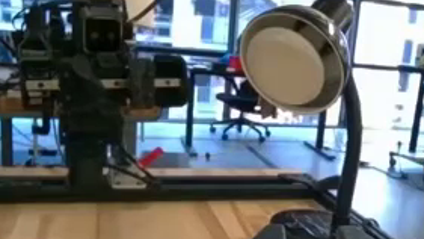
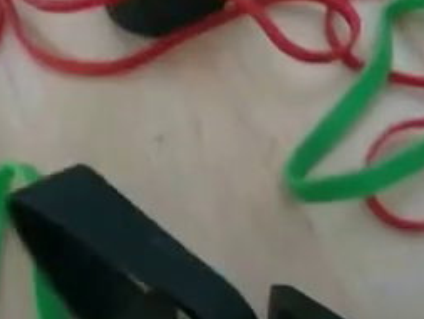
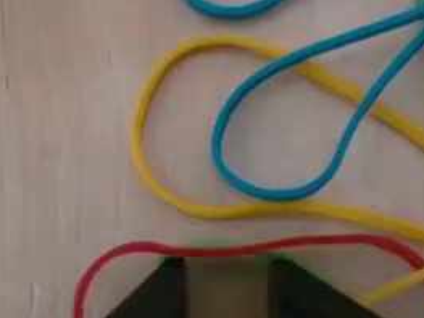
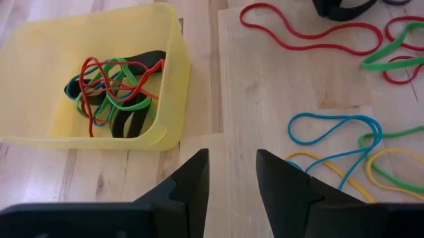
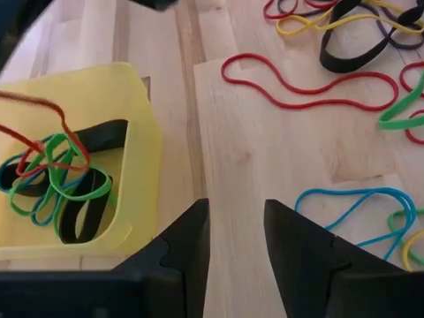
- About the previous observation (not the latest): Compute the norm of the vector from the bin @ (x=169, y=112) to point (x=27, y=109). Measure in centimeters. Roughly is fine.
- 18 centimeters
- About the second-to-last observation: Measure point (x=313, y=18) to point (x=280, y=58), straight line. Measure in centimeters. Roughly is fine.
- 6 centimeters
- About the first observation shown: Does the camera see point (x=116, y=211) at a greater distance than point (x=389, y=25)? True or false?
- false
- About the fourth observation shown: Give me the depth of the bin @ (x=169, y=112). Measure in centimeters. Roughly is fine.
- 17 centimeters
